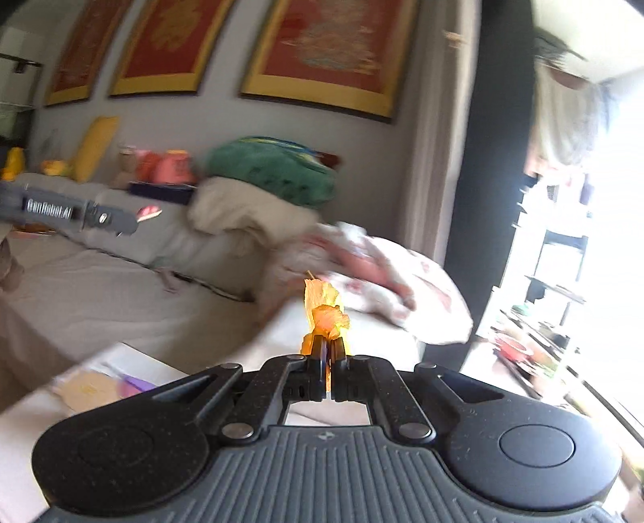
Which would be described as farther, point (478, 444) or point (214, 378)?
point (214, 378)

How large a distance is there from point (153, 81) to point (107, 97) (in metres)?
0.372

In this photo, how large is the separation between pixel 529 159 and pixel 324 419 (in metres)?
0.974

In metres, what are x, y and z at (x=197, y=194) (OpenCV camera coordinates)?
(-0.451, -0.275, 0.961)

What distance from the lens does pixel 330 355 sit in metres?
0.113

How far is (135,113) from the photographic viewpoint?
45.95 inches

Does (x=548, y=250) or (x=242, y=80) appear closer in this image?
(x=242, y=80)

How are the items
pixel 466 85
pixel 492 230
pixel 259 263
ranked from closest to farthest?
pixel 466 85 < pixel 492 230 < pixel 259 263

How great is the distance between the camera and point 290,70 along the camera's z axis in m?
1.062

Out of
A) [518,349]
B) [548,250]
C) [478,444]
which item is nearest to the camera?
[478,444]

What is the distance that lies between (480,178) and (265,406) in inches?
37.18

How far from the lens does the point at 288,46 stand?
1036 mm

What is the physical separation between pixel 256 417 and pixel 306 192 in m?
0.930

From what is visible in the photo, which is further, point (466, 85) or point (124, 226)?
point (466, 85)

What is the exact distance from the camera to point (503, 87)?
0.723 m

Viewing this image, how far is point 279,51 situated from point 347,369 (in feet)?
4.572

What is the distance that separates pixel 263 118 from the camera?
1130 millimetres

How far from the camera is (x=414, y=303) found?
1.762ft

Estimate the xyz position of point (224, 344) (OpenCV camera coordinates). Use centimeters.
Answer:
(-24.7, 17.4, 68.8)

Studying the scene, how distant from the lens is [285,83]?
1.078m

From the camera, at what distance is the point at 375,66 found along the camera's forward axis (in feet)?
3.359

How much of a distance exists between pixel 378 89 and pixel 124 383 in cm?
125.3

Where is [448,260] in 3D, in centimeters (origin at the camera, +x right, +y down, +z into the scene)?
(37.1, -3.7, 86.4)
